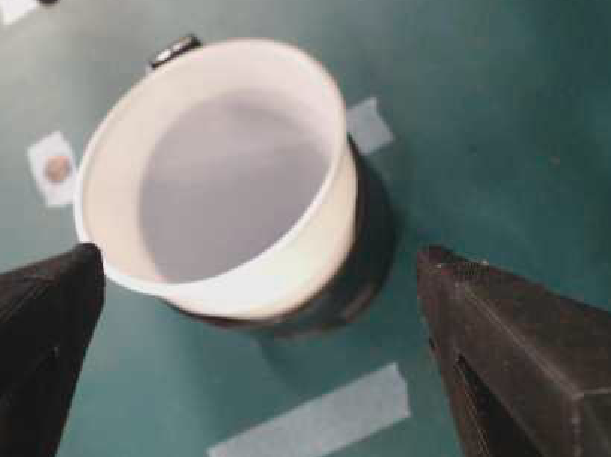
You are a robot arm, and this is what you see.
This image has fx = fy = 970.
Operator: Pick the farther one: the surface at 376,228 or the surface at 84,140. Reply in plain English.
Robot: For the surface at 376,228 versus the surface at 84,140, the deeper object is the surface at 84,140.
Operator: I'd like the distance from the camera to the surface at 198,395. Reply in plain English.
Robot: Measured from the camera, the surface at 198,395 is 13.4 inches away.
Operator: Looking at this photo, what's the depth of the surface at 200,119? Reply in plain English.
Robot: The z-distance from the camera to the surface at 200,119 is 11.2 inches.
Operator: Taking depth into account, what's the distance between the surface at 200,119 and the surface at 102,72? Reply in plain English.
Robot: Going straight from the surface at 200,119 to the surface at 102,72 covers 4.3 inches.
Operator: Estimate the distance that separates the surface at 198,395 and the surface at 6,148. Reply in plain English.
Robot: The vector from the surface at 198,395 to the surface at 6,148 has a length of 5.1 inches.
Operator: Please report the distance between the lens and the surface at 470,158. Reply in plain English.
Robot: The surface at 470,158 sits 13.2 inches from the camera.
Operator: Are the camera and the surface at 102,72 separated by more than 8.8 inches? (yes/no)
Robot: Yes.
